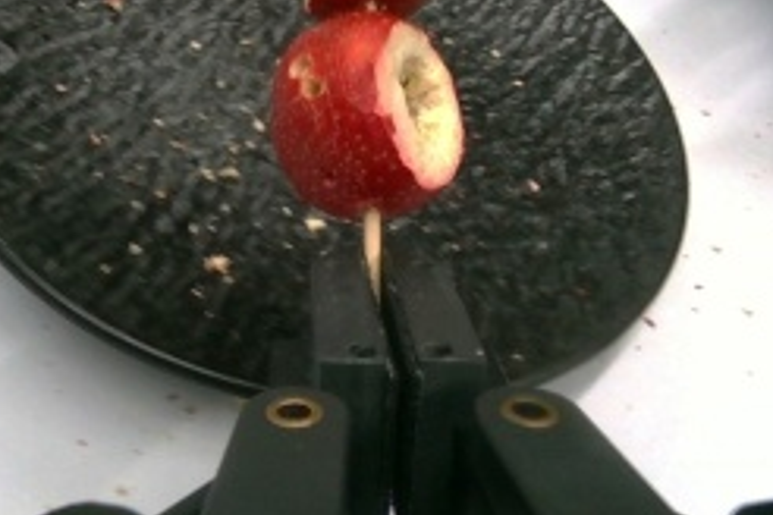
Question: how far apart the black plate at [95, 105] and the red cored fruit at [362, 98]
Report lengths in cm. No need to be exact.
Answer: Estimated: 11 cm.

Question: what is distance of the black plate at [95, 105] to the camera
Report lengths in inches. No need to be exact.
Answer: I'd estimate 7 in.

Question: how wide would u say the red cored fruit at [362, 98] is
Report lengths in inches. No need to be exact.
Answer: 1 in

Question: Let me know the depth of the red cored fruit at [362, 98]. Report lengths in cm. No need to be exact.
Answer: Estimated at 9 cm.

